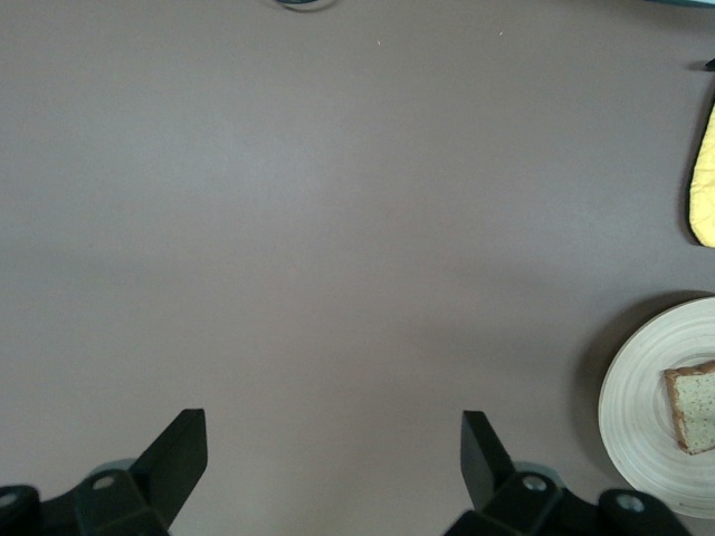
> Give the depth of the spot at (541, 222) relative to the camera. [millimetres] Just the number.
577
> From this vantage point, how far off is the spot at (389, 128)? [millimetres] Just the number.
571
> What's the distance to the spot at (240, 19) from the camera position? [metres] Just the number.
0.563
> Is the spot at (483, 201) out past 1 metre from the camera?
No
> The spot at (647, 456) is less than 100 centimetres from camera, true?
Yes
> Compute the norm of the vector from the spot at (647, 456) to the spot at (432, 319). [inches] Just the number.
13.4
